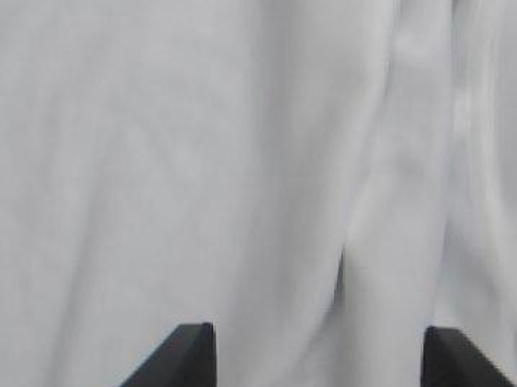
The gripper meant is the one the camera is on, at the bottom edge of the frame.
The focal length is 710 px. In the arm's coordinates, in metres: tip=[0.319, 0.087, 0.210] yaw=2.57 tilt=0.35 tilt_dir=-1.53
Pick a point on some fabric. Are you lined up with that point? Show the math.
Fabric: at (242, 104)
Where the gripper would land: (388, 256)
Error right in the image ≈ -0.054 m
Error up in the image ≈ 0.052 m
Image right, in the arm's axes = (cos(yaw), sin(yaw)) = (cos(2.57), sin(2.57)) = (-0.841, 0.541)
Image up, in the arm's axes = (-sin(yaw), cos(yaw)) = (-0.541, -0.841)
Move = error right * image right + error up * image up = -0.054 * (-0.841, 0.541) + 0.052 * (-0.541, -0.841) = (0.017, -0.073) m
Goal = tip + move = (0.319, 0.087) + (0.017, -0.073) = (0.336, 0.014) m
Length of the move = sqrt(0.017^2 + (-0.073)^2) = 0.075 m
Lined up (within 0.02 m)? 0.075 >= 0.02, so no
